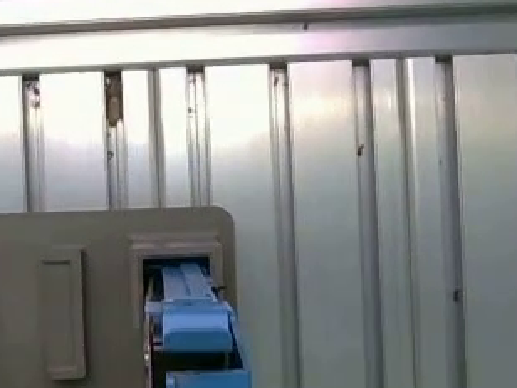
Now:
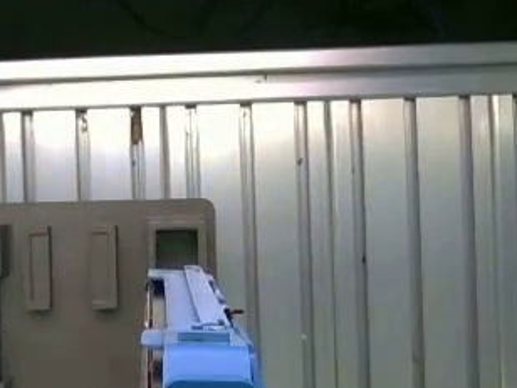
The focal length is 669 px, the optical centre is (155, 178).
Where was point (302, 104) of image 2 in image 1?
[364, 64]
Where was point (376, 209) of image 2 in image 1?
[477, 220]
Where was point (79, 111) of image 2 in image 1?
[28, 77]
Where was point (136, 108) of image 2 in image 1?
[114, 71]
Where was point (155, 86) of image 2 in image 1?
[141, 40]
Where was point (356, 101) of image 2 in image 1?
[444, 58]
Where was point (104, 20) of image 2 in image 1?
hidden
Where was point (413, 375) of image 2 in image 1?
out of view
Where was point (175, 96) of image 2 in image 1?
[171, 53]
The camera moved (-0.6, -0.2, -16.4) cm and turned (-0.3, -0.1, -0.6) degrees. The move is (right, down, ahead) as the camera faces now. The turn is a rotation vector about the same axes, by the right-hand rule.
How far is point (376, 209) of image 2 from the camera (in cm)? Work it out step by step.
In image 1: (477, 220)
Lens distortion: small
Corrected for the turn = (477, 220) rotated by (0.3, 0.1, 0.6) degrees = (478, 220)
Disparity in x = 478 − 376 = 102 px
Pixels from centre = 478 − 155 = 323 px
Depth = (focal length × move right − pixels from centre × move ahead) ÷ disparity = (669 × (-0.6) − 323 × (-16.4)) ÷ 102 = (-401.4 − (-5297.2)) ÷ 102 = 4895.8 ÷ 102 = 48.0 cm
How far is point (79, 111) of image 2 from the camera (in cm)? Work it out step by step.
In image 1: (28, 77)
Lens distortion: small
Corrected for the turn = (28, 77) rotated by (0.3, 0.1, 0.6) degrees = (30, 72)
Disparity in x = 30 − 79 = -49 px
Pixels from centre = 30 − 155 = -125 px
Depth = (focal length × move right − pixels from centre × move ahead) ÷ disparity = (669 × (-0.6) − (-125) × (-16.4)) ÷ (-49) = (-401.4 − 2050) ÷ (-49) = -2451.4 ÷ (-49) = 50.0 cm
